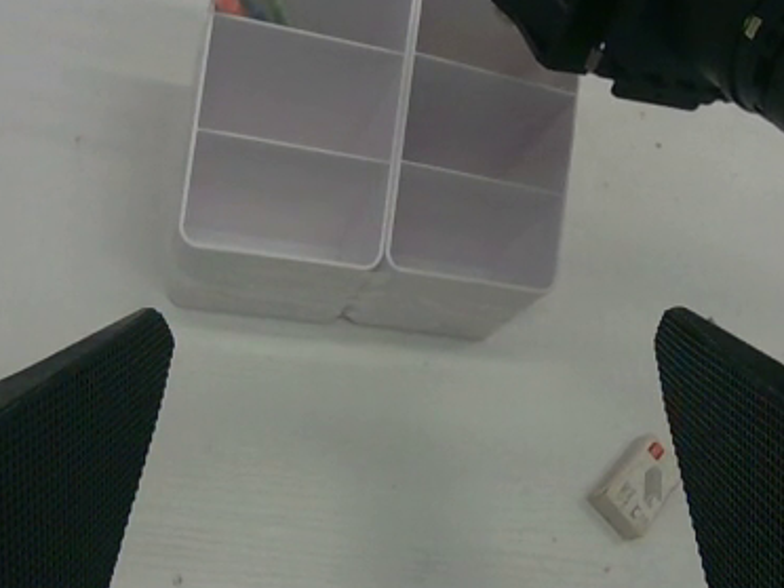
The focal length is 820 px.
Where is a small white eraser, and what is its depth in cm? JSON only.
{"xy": [635, 483], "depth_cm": 45.0}
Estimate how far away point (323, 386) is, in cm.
42.6
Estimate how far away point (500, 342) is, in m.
0.48
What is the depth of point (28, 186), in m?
0.42
